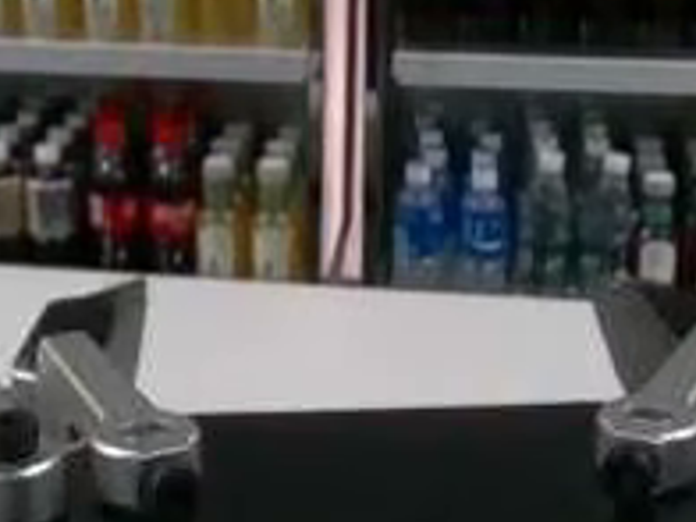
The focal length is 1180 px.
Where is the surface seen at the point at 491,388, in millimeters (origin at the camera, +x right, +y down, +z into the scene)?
(66, 57, 546)

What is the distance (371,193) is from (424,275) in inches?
5.81

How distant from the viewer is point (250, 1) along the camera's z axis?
1.43 metres

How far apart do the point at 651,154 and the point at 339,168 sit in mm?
441

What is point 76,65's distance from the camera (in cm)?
143.9

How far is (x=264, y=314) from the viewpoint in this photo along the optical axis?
60.7 centimetres

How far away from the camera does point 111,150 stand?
4.947 ft

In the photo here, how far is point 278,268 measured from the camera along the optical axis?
4.993 feet

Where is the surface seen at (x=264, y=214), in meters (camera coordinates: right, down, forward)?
(-0.104, -0.062, 1.507)

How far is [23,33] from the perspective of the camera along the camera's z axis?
1.46m

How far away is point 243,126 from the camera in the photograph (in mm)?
1617

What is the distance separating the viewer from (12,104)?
170.8 centimetres

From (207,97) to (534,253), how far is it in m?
0.51

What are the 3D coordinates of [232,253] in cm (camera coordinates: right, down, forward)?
(-14.6, -1.3, 152.7)

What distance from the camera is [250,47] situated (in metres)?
1.44
